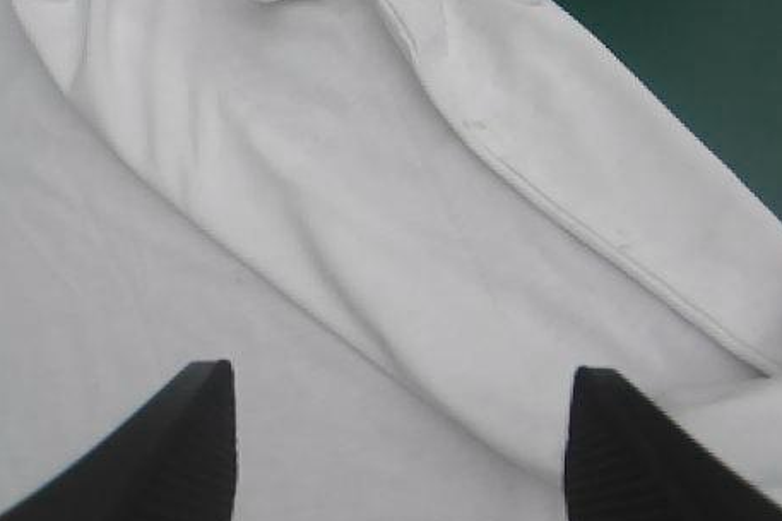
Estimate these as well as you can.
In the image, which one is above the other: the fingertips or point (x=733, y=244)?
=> Point (x=733, y=244).
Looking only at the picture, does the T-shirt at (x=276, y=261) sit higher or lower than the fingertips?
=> Higher.
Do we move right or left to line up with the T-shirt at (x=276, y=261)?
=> Left.
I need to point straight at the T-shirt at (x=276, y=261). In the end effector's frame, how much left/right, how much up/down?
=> Left 50 millimeters, down 75 millimeters.
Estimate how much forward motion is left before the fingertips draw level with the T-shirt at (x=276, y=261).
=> 218 millimeters.
